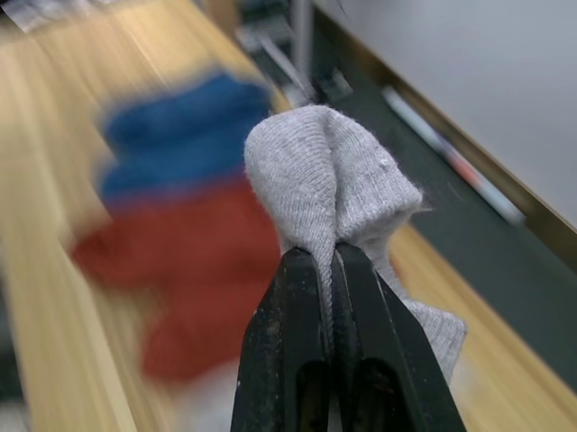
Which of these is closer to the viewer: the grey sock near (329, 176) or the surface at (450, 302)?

grey sock near (329, 176)

